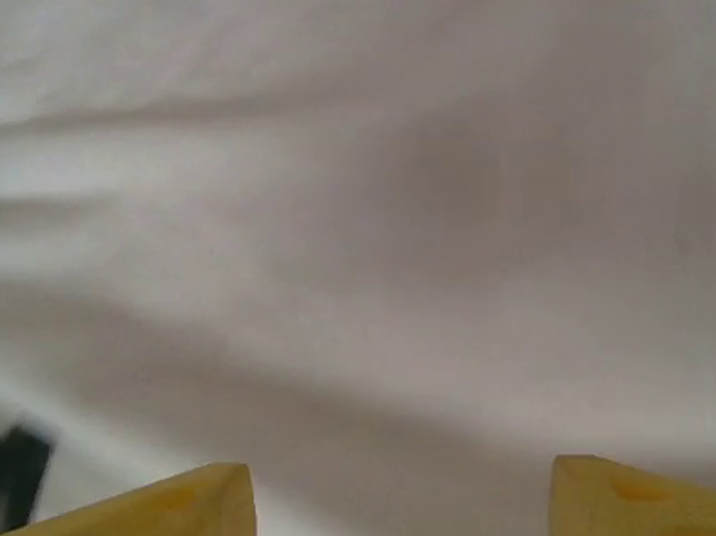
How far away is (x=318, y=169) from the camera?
0.18 meters

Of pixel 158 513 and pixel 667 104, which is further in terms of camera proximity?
pixel 667 104

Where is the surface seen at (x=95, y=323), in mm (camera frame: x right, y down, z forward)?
(-70, 15, 194)

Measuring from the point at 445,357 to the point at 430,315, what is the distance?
0.40 inches

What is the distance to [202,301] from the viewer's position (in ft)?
0.61

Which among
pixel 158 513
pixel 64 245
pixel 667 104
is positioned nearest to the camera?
pixel 158 513

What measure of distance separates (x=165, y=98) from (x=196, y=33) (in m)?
0.02

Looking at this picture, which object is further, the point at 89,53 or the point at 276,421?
the point at 89,53

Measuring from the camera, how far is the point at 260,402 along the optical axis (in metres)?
0.18

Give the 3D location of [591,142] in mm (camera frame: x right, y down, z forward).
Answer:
(54, -29, 161)

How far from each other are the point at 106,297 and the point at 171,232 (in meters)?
0.03

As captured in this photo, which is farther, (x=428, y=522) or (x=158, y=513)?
(x=428, y=522)

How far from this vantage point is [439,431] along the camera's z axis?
166 millimetres

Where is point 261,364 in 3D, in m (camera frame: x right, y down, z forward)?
(-0.024, 0.024, 0.180)

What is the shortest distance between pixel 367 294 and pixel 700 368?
7.6 centimetres

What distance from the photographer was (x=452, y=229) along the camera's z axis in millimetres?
169

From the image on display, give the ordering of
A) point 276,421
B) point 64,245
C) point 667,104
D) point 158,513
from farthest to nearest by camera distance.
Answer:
point 64,245 > point 276,421 > point 667,104 > point 158,513

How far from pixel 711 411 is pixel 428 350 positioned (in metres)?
0.06

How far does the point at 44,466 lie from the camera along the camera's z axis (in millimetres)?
195

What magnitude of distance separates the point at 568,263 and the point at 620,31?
0.182ft

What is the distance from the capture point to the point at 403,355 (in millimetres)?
170

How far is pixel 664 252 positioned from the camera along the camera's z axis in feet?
0.51

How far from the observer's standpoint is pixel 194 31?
0.632 ft
